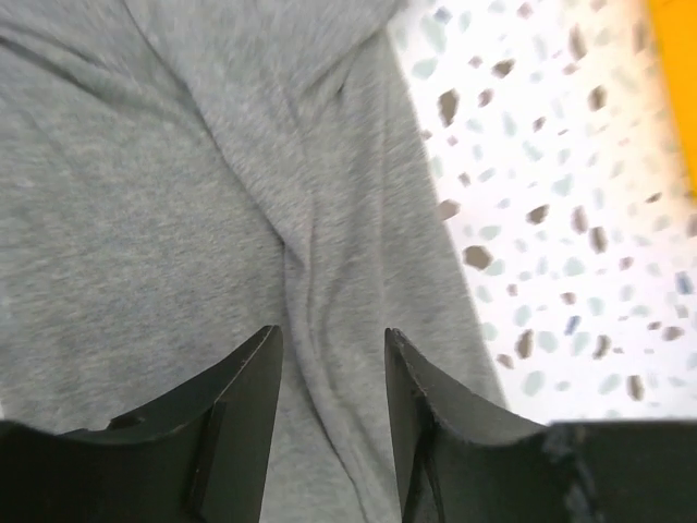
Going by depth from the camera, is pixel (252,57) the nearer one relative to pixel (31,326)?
No.

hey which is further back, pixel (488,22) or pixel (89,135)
As for pixel (488,22) and pixel (89,135), the farther away is pixel (488,22).

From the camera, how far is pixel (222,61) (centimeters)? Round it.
The image puts pixel (222,61) at a depth of 22 cm.

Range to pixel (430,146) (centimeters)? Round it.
Measured from the camera, pixel (430,146) is 28 cm away.

